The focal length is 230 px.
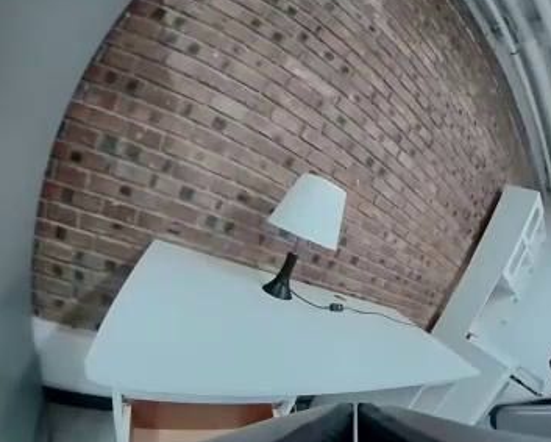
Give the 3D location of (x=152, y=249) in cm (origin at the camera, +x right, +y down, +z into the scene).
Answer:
(-36.9, 6.8, 70.9)

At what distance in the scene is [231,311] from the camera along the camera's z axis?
52.5 centimetres

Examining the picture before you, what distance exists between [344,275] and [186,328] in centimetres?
81.6

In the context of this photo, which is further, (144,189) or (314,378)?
(144,189)

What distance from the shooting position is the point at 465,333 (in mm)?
1075

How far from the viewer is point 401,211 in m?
1.082

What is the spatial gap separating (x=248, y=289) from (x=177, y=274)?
206 mm

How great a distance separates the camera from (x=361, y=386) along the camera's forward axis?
371 millimetres

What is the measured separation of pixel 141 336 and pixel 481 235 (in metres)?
2.034

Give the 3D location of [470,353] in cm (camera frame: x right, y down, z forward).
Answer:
(121.8, 80.6, 97.9)

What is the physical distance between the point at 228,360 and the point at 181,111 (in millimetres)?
731

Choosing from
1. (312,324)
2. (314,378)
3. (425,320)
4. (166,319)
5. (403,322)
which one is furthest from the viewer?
(425,320)

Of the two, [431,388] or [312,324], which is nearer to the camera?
[312,324]

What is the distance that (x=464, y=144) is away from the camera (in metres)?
1.124

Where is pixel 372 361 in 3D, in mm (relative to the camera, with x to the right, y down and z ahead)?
(235, 357, 489)

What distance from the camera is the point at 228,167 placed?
83.8 cm

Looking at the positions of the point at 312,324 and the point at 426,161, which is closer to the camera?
the point at 312,324

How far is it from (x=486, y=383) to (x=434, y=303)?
67.2 centimetres

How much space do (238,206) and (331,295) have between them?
0.532m

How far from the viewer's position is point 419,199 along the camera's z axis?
109.9cm

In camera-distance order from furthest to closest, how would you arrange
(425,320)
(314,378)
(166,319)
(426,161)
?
(425,320) → (426,161) → (166,319) → (314,378)

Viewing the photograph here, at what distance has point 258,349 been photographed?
0.412 m

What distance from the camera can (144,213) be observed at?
0.783 meters
